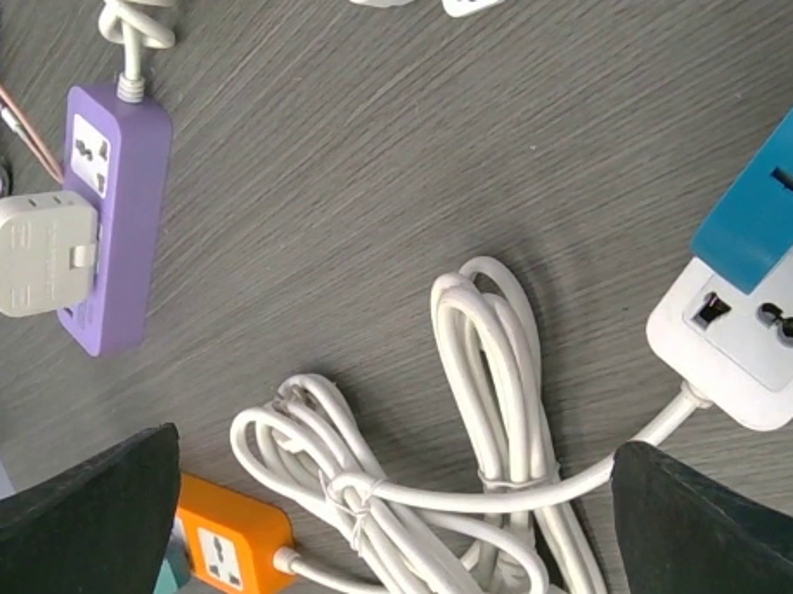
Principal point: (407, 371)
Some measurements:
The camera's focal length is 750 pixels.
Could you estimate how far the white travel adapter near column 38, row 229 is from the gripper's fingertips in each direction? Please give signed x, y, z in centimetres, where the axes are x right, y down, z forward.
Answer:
(-18.5, -8.9, 23.0)
